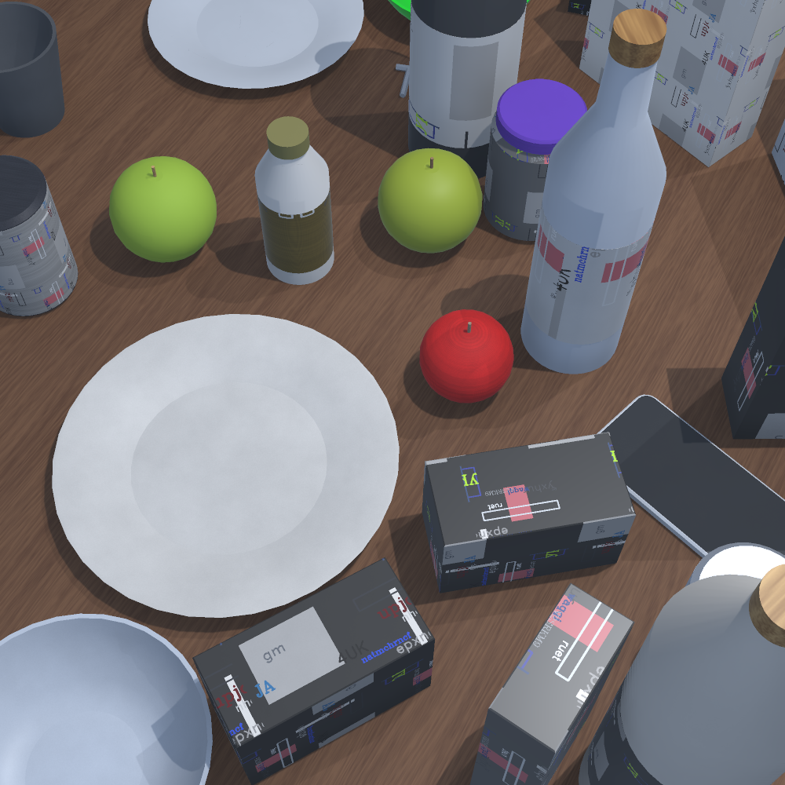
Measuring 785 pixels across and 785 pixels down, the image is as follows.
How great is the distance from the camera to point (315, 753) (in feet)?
2.425

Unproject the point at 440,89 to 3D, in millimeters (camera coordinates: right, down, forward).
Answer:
(38, -237, 914)

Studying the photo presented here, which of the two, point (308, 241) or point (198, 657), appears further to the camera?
point (308, 241)

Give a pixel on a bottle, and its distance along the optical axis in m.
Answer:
(294, 205), 0.856 m

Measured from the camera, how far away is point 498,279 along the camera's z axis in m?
0.940

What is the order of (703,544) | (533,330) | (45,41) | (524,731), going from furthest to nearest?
(45,41)
(533,330)
(703,544)
(524,731)

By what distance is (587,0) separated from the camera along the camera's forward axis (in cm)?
109.3

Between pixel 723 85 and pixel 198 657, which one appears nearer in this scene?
pixel 198 657

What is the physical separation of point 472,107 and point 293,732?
0.502 metres

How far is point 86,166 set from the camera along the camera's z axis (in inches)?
39.51

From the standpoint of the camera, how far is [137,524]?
81.7 cm

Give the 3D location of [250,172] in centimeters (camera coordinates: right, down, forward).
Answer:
(-12.2, -18.9, 100.1)

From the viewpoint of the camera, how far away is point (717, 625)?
1.635ft

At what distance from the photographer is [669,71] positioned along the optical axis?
976 mm

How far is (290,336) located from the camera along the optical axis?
88.9 centimetres

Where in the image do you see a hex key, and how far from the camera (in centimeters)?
(405, 78), 105.5 centimeters

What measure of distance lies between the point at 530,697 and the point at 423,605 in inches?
8.38

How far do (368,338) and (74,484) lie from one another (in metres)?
0.247

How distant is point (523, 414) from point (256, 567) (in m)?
0.230
